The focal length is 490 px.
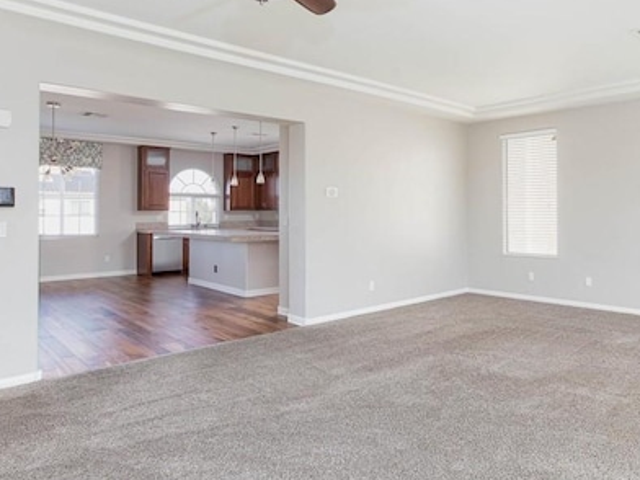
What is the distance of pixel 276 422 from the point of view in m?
3.07

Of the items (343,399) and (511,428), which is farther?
(343,399)

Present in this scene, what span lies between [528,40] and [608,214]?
2856 mm

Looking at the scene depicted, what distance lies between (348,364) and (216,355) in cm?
121

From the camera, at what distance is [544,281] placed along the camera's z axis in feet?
20.5

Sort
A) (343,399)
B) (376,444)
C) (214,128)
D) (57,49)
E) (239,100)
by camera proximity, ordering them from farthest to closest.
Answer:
(214,128)
(239,100)
(57,49)
(343,399)
(376,444)

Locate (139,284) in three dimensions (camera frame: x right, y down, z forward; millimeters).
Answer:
(-2925, 714, 8769)

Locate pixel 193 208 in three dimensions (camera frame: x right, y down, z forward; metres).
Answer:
(-2.62, -0.71, 10.96)

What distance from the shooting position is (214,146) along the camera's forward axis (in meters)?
10.6

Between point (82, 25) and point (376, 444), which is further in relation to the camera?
point (82, 25)

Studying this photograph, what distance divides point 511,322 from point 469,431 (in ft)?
9.17

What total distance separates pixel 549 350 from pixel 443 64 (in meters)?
2.83

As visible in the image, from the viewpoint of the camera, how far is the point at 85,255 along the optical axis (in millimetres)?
9721

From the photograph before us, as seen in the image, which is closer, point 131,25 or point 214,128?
point 131,25

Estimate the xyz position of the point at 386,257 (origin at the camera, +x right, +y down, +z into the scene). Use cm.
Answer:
(86, 21, 617)

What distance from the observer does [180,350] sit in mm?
4754

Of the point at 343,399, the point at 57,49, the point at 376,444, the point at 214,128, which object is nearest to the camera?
the point at 376,444

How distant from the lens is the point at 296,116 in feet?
17.3

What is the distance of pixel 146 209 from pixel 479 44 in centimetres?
792

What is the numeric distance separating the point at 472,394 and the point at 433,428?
0.60 m

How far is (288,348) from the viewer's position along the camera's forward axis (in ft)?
15.1

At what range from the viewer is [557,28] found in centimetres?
349

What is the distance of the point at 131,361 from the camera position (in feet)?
14.6
